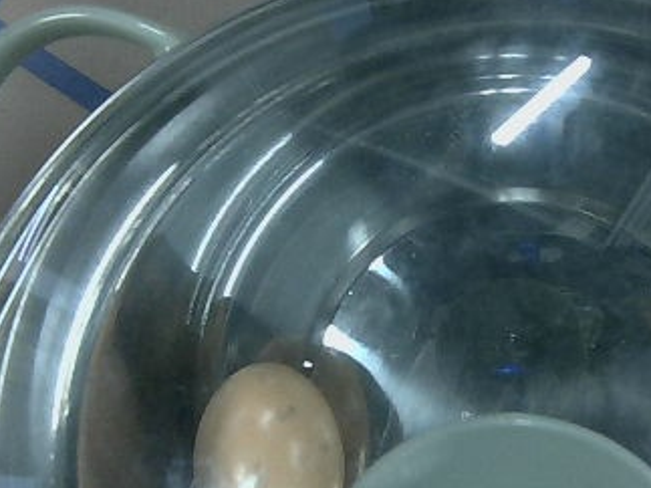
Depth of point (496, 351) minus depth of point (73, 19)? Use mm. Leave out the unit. 76
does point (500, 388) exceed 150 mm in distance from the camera yes
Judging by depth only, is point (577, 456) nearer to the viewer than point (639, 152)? yes
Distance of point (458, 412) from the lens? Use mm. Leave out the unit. 291
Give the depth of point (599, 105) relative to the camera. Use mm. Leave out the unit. 236
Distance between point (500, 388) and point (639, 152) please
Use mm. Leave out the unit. 88
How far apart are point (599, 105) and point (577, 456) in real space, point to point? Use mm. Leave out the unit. 110
